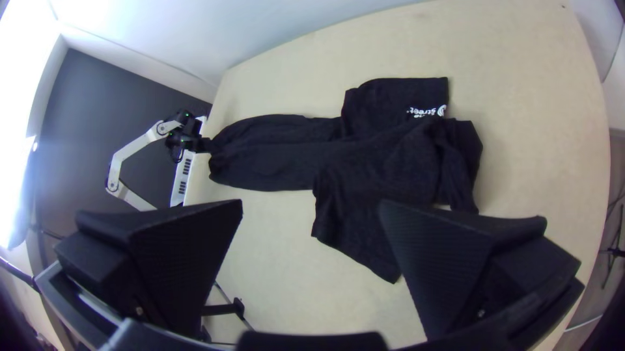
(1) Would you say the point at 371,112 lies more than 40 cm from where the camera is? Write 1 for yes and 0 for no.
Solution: 0
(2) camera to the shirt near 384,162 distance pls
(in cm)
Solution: 26.2
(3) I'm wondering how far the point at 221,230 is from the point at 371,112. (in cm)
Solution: 29.2
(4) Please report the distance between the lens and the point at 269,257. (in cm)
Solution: 41.3
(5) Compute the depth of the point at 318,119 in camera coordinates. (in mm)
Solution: 403
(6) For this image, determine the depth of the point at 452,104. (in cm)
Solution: 25.2
